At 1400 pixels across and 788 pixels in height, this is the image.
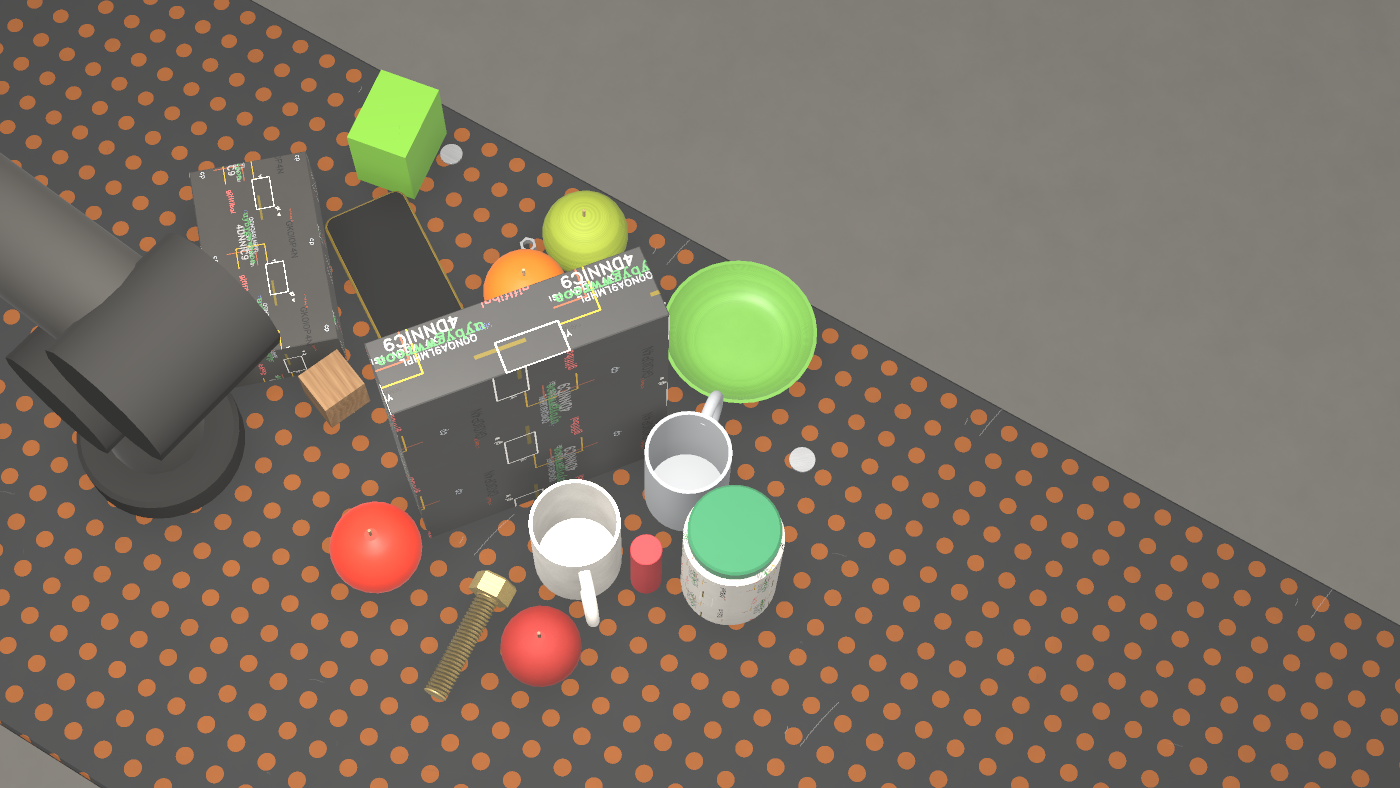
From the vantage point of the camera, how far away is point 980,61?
9.029 feet

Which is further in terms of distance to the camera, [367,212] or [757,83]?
[757,83]

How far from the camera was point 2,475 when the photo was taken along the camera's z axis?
1716 millimetres

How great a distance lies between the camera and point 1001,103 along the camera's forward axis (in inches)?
107.45

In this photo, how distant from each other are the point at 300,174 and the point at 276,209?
0.124 ft

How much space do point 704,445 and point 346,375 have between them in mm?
302

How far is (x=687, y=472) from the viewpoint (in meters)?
1.728

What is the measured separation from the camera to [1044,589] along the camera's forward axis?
5.586 feet

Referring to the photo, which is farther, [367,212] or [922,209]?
[922,209]

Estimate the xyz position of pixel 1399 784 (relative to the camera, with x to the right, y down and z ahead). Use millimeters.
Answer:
(557, 311, 1650)

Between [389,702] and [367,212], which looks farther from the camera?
[367,212]

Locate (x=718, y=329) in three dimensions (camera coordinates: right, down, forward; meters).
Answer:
(0.016, -0.055, 1.777)

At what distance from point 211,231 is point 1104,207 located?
1327mm

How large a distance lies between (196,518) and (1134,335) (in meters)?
1.332

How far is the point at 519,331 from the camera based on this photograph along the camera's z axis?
1.468 metres

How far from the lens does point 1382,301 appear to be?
103.82 inches

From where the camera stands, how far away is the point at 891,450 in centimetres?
174.4
